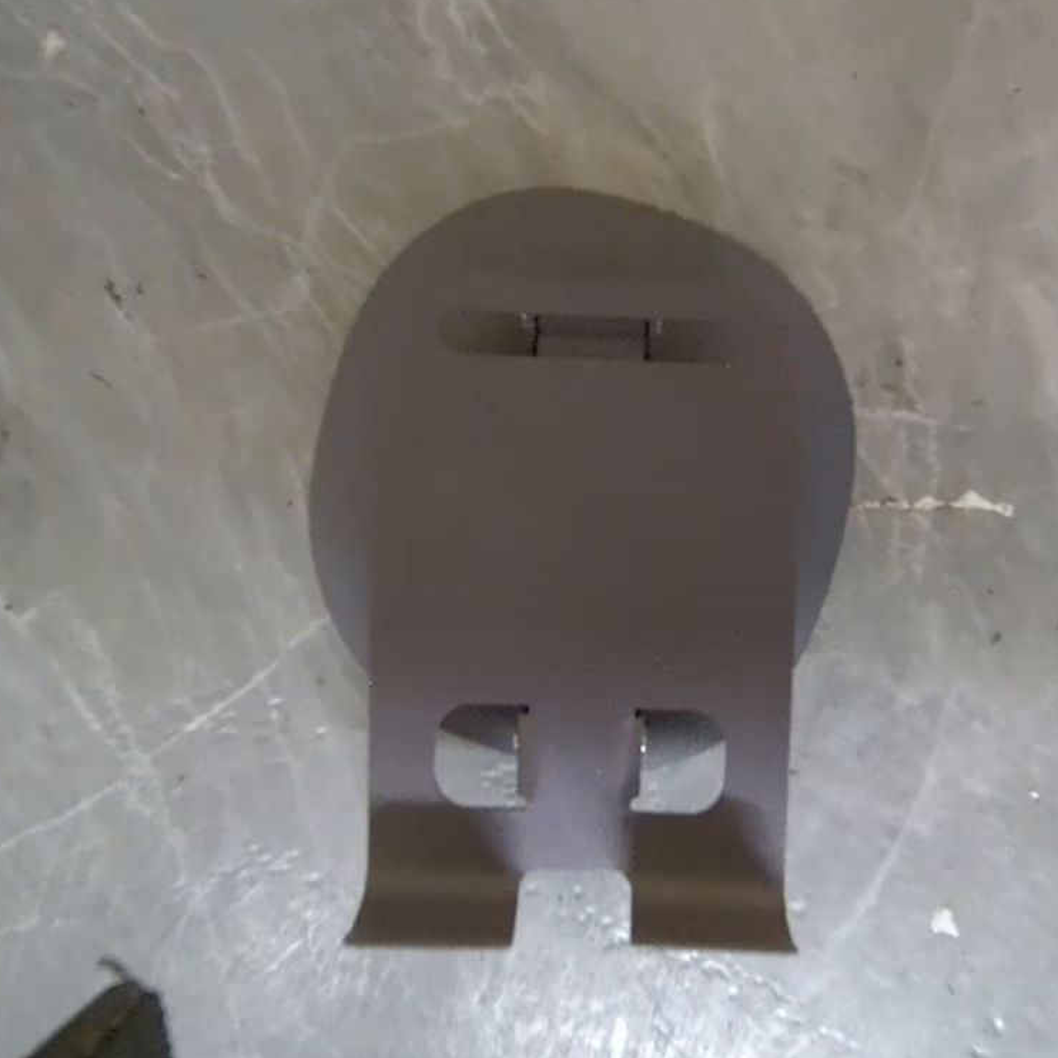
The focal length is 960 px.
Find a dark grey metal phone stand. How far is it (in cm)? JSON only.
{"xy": [582, 471], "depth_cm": 12.7}
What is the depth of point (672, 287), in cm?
13.4
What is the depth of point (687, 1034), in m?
0.155
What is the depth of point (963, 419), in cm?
15.1
